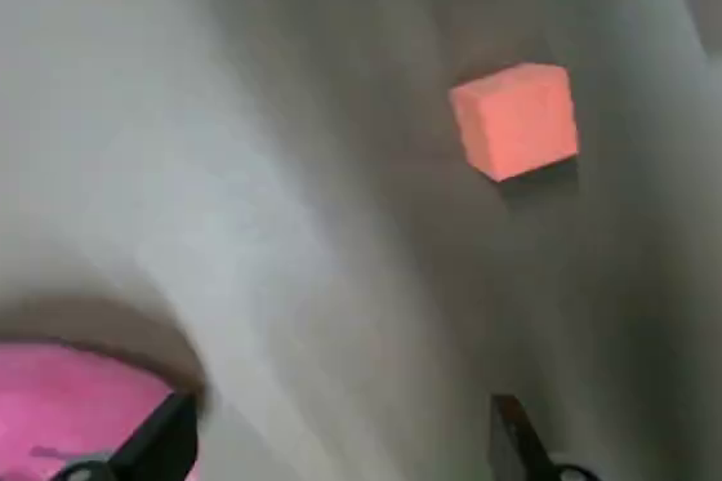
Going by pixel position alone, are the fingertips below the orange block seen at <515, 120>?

yes

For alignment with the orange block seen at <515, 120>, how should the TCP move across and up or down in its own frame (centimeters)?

10.0 cm right, 10.7 cm up

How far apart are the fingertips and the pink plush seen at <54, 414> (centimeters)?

25.4 cm

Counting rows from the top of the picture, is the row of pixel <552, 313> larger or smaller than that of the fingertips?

smaller

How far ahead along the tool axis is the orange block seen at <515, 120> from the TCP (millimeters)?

194 mm

